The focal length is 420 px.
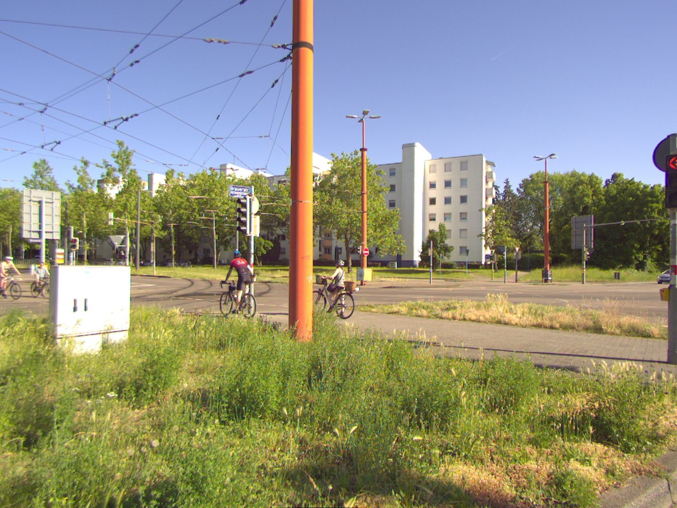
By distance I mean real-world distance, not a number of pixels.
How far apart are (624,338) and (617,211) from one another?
59711 mm

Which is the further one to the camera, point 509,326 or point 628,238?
point 628,238

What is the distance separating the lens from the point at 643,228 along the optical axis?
185 ft

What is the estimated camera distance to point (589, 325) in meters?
10.2

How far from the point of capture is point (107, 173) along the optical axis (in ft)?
140

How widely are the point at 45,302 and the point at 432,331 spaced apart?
23.7 ft

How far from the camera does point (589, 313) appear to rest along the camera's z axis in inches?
424

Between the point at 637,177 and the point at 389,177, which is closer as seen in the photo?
the point at 637,177

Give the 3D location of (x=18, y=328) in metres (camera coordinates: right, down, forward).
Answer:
(-4.59, 1.03, 5.81)

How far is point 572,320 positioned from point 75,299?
10.8 m

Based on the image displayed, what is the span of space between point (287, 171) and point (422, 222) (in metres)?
68.7

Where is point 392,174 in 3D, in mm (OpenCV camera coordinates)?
(9840, -14063, 77052)

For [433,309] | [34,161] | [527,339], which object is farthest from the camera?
[34,161]

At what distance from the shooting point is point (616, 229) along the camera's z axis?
191 ft

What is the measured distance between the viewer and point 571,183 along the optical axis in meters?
80.1

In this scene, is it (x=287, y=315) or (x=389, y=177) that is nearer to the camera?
(x=287, y=315)

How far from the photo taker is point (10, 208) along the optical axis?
51.0 m

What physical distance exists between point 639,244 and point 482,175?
2458cm

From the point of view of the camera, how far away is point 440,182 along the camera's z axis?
7317 cm

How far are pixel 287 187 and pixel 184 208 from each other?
182 ft

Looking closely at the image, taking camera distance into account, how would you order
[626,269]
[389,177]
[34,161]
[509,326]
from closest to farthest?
[509,326] → [34,161] → [626,269] → [389,177]

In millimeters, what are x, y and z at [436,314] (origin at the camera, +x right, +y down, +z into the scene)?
(2814, 1680, 12108)

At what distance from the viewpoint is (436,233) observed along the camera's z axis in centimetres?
6039
